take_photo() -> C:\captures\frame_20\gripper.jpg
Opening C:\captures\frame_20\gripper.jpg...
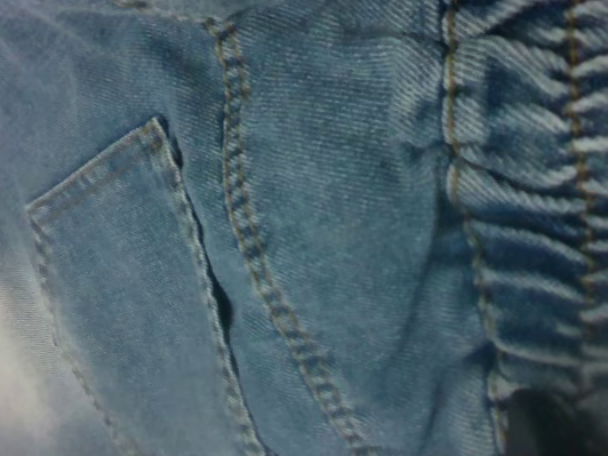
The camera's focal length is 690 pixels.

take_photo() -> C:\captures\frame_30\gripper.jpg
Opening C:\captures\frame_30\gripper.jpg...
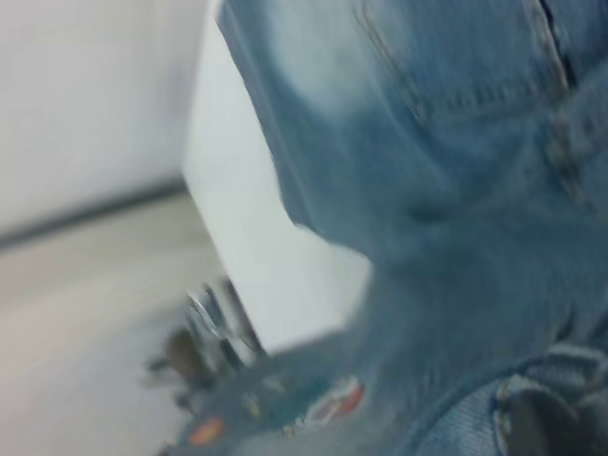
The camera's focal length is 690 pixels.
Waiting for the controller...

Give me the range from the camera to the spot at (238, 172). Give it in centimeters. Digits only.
72.3

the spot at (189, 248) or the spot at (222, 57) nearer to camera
spot at (222, 57)

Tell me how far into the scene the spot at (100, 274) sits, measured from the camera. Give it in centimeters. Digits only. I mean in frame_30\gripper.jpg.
104.9

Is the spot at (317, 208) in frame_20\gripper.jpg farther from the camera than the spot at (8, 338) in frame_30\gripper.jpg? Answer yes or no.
No

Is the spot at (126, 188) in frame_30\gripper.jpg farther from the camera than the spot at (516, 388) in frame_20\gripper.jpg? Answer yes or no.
Yes

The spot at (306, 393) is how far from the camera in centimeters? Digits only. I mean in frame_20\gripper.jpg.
17.7

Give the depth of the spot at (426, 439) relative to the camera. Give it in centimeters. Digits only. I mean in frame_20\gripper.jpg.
15.7

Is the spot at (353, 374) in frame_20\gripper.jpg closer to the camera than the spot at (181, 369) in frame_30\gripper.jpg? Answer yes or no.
Yes

